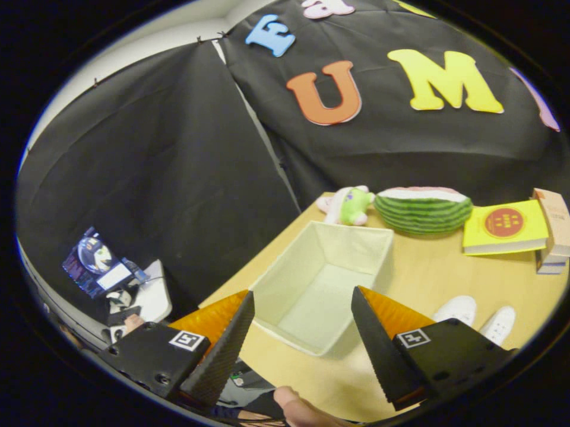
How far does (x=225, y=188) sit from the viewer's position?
37.68 inches

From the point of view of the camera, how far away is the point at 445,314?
0.771 ft

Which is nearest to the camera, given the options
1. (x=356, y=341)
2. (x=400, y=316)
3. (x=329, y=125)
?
(x=400, y=316)

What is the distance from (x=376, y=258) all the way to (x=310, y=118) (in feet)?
2.47

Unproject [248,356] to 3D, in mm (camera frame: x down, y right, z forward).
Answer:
(388, -99, 338)

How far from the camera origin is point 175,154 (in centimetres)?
80.9

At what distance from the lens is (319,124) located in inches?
30.97

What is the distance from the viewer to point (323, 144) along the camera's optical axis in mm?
832

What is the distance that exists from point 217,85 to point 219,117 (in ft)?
0.85

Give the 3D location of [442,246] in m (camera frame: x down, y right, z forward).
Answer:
(0.097, 0.418, 0.390)

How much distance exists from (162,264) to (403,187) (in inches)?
49.24

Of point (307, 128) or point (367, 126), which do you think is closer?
point (367, 126)

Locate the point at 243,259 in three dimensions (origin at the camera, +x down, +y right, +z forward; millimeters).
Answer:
(306, -249, 1096)

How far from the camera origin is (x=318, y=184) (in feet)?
3.30

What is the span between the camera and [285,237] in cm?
73.1

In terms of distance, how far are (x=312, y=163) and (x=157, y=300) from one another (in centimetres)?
106.2

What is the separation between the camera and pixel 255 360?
321 mm

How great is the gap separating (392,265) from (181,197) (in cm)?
93.1

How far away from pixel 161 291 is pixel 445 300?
1.03m

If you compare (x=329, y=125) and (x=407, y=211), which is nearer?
(x=407, y=211)

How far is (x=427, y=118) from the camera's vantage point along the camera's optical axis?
0.47 metres

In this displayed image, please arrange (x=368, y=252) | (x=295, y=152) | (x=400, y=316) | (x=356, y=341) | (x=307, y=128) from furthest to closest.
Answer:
(x=295, y=152)
(x=307, y=128)
(x=368, y=252)
(x=356, y=341)
(x=400, y=316)

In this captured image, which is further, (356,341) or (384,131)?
(384,131)
